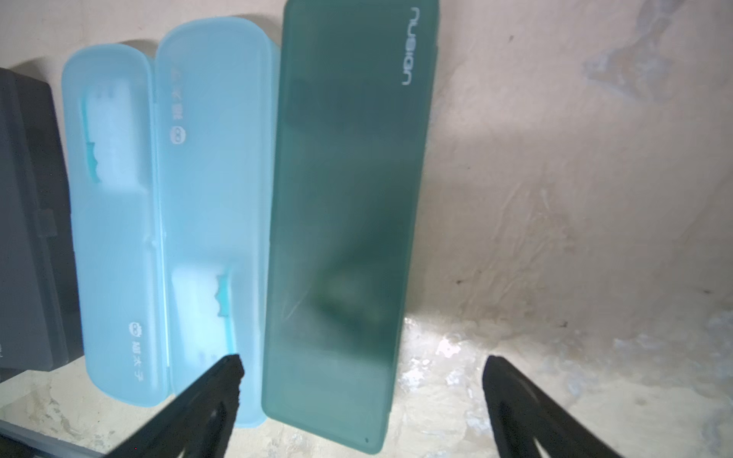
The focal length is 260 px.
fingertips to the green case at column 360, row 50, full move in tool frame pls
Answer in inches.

left by 0.1 in / up by 4.0 in / forward by 2.9 in

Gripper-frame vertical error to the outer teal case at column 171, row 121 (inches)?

up by 2.9 in

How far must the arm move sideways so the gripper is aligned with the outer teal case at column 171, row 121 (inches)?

left by 4.3 in

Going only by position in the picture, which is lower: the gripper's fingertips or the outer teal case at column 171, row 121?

the gripper's fingertips

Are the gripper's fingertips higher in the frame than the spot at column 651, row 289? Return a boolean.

false

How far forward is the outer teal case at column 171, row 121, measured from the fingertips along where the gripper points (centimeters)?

9.2 cm

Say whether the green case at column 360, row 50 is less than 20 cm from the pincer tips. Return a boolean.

true

